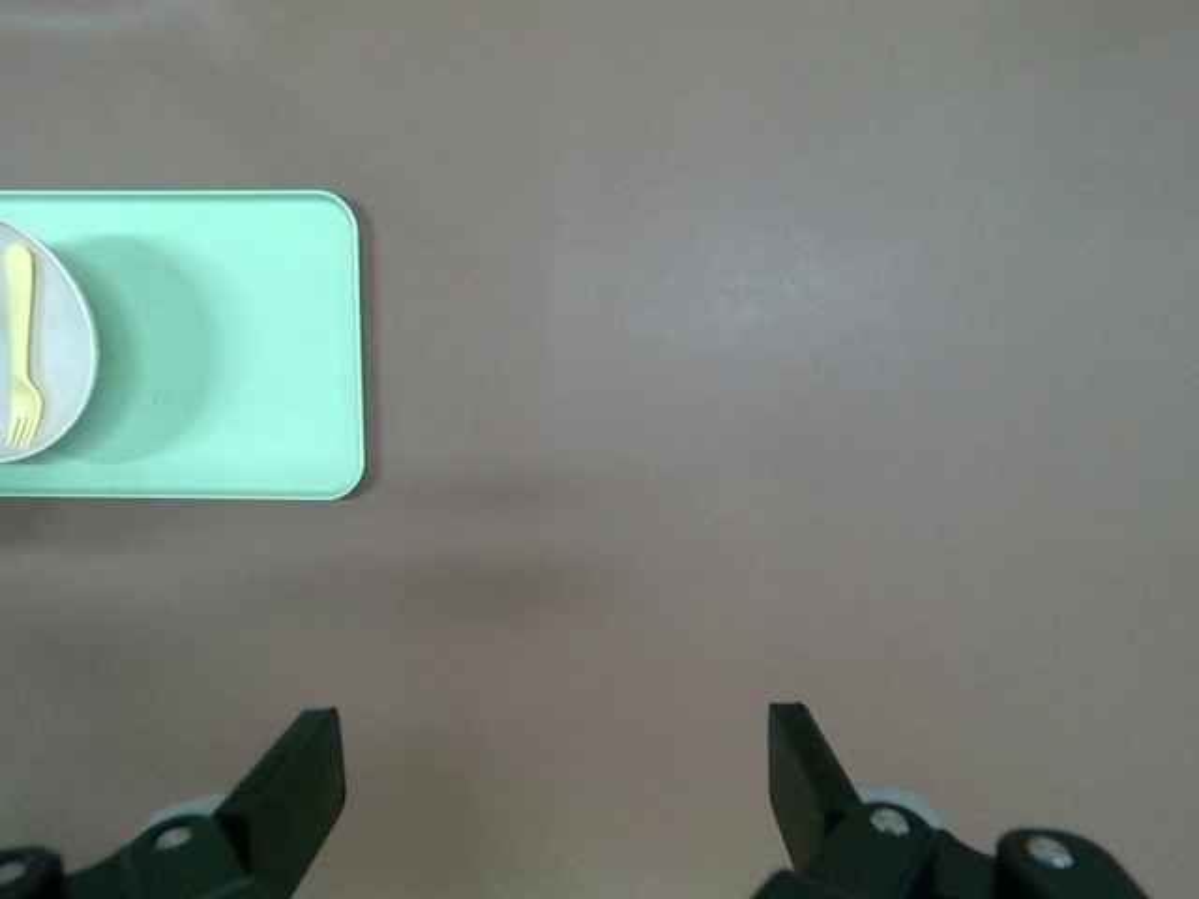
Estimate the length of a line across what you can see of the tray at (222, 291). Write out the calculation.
Real size ≈ 26.7 cm
Edge pixels: (182, 191), (182, 497)
Size in pixels = 497 - 191 = 306 px
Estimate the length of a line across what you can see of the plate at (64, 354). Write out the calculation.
Real size ≈ 16.6 cm
Edge pixels: (49, 251), (49, 444)
Size in pixels = 444 - 251 = 193 px
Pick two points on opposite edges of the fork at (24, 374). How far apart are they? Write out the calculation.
Real size ≈ 17.6 cm
Edge pixels: (23, 246), (25, 448)
Size in pixels = sqrt((25 - 23)^2 + (448 - 246)^2) = 202 px
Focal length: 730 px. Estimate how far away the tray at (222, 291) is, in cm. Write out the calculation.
Distance from the camera = focal length * real size / size in pixels = 730 * 26.7 / 306 = 63.7 cm
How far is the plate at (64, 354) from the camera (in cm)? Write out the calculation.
Distance from the camera = focal length * real size / size in pixels = 730 * 16.6 / 193 = 62.8 cm
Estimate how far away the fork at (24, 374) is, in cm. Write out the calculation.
Distance from the camera = focal length * real size / size in pixels = 730 * 17.6 / 202 = 63.6 cm
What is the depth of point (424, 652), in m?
0.663
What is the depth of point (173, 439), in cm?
64.4
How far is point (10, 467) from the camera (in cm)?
65.0
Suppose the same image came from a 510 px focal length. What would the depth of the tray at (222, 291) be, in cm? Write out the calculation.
Distance from the camera = focal length * real size / size in pixels = 510 * 26.7 / 306 = 44.5 cm
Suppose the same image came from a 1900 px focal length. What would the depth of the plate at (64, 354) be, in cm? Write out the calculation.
Distance from the camera = focal length * real size / size in pixels = 1900 * 16.6 / 193 = 163.4 cm
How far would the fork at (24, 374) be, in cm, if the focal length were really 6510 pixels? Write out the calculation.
Distance from the camera = focal length * real size / size in pixels = 6510 * 17.6 / 202 = 567.2 cm
